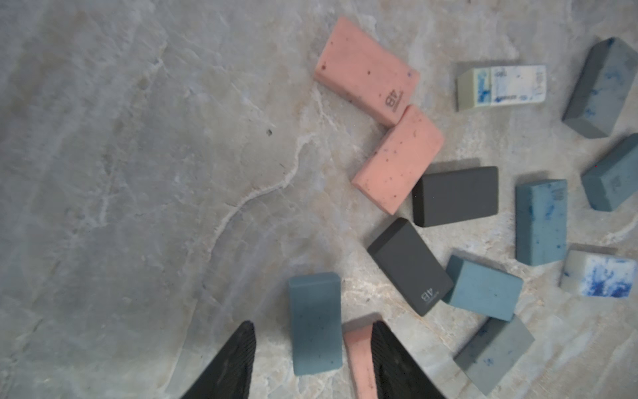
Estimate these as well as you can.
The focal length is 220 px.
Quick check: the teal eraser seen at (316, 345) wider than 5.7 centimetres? no
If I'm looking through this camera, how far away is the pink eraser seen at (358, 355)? ~11.3 centimetres
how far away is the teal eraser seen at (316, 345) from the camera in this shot ~10.8 centimetres
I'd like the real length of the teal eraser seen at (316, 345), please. ~4.6 centimetres
